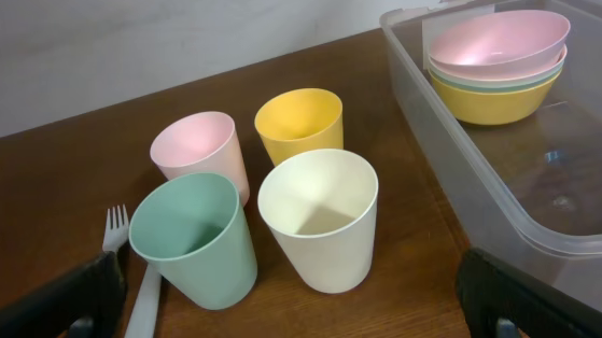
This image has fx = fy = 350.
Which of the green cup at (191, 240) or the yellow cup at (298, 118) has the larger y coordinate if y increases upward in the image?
The yellow cup

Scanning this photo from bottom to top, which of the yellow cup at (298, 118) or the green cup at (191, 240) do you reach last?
The yellow cup

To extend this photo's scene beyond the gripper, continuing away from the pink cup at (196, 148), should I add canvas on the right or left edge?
Right

